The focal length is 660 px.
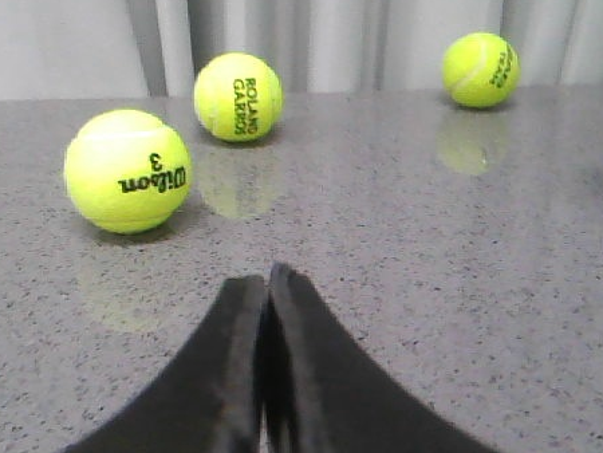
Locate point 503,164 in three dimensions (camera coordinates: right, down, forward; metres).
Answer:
(0.143, -0.045, 0.476)

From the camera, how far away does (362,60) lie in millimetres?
643

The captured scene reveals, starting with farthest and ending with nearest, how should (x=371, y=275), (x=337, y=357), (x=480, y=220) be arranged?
(x=480, y=220) → (x=371, y=275) → (x=337, y=357)

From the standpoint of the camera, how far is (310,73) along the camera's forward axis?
0.65m

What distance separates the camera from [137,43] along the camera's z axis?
603 mm

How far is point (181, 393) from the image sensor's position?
79 millimetres

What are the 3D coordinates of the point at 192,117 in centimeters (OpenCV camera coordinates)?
(-9.6, -9.5, 56.6)

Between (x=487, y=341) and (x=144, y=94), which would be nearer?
(x=487, y=341)

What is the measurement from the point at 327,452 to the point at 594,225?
0.36 meters

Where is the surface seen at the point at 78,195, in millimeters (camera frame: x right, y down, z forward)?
(-116, -16, 336)

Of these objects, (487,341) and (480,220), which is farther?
(480,220)

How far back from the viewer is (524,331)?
296mm

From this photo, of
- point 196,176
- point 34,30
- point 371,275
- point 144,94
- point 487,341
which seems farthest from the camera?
point 144,94

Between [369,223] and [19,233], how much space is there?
0.655 feet

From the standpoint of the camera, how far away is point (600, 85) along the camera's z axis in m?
0.67

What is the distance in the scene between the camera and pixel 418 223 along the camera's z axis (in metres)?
0.39

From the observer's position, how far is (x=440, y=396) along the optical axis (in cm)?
25.8

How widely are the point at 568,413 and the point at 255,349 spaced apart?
0.19 meters

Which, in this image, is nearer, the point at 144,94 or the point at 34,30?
the point at 34,30

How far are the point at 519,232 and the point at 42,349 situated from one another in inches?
10.12

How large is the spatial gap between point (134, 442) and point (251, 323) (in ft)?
0.12

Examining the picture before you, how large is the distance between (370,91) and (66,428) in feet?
1.57

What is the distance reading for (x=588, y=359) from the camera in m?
0.28
